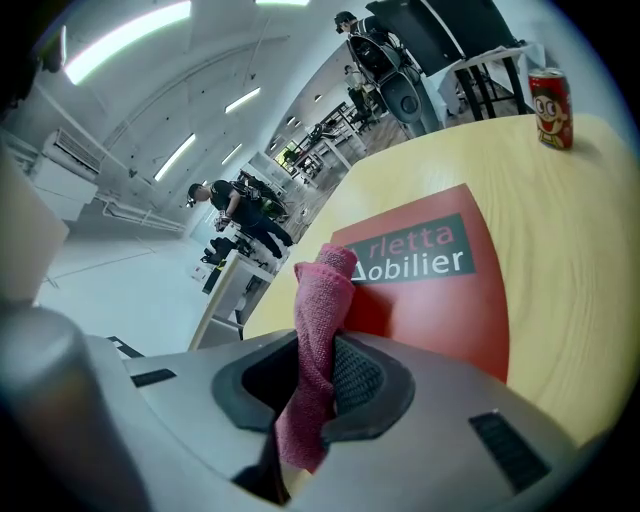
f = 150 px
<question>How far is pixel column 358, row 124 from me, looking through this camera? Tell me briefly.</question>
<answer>From where the picture was taken, pixel column 358, row 124 is about 3655 millimeters away.</answer>
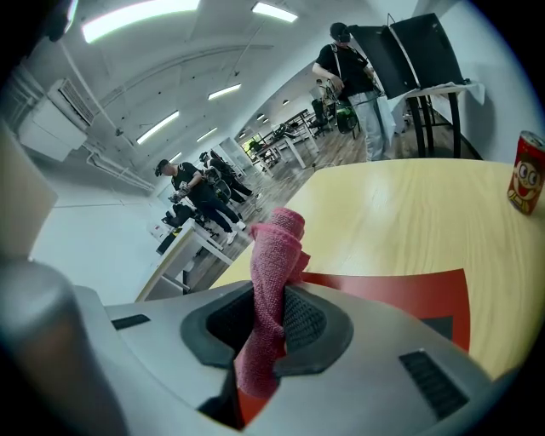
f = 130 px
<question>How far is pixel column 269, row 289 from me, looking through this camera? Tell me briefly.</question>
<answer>From where the picture was taken, pixel column 269, row 289 is about 83 millimeters away.</answer>
